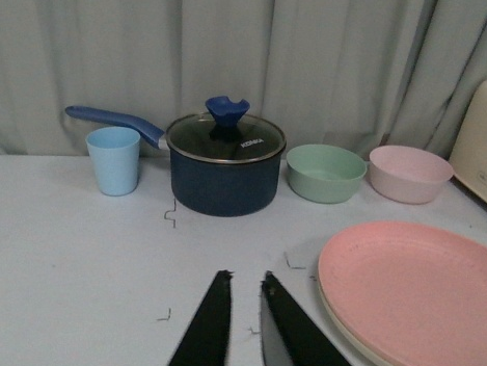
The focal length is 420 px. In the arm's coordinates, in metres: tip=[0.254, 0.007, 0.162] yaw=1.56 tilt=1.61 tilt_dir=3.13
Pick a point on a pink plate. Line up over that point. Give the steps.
Pink plate: at (432, 301)
Where the gripper would land: below the image
Error right in the image ≈ 0.245 m
Error up in the image ≈ 0.246 m
Image right, in the arm's axes = (cos(yaw), sin(yaw)) = (cos(1.56), sin(1.56)) = (0.011, 1.000)
Image up, in the arm's axes = (-sin(yaw), cos(yaw)) = (-1.000, 0.011)
Move = error right × image right + error up × image up = 0.245 × (0.011, 1.000) + 0.246 × (-1.000, 0.011) = (-0.243, 0.248) m
Goal = tip + move = (0.254, 0.007) + (-0.243, 0.248) = (0.011, 0.255) m
Distance to move = √((-0.243)² + 0.248²) = 0.347 m
Lined up before the move (within 0.02 m)? 0.347 ≥ 0.02, so no
